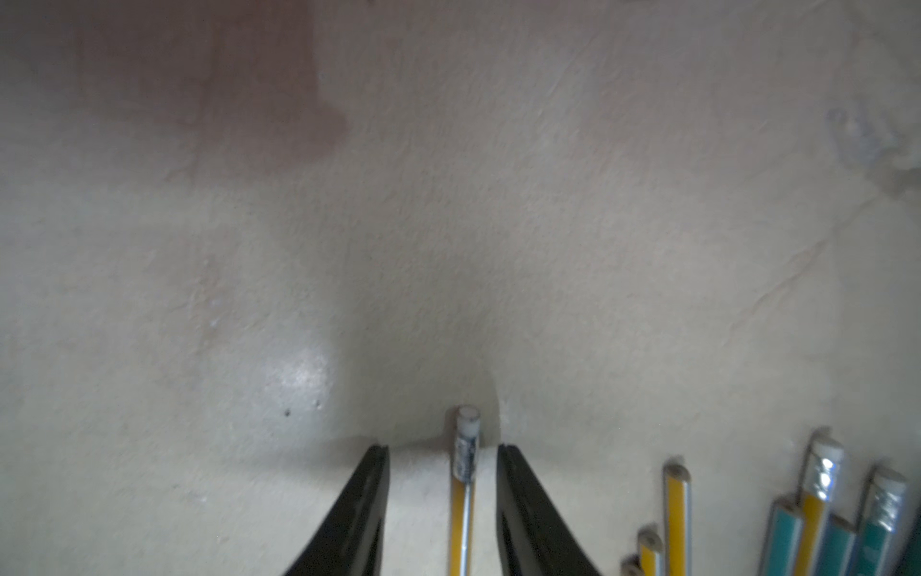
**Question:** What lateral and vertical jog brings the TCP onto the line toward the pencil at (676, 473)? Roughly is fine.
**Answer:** 8 cm to the right and 1 cm down

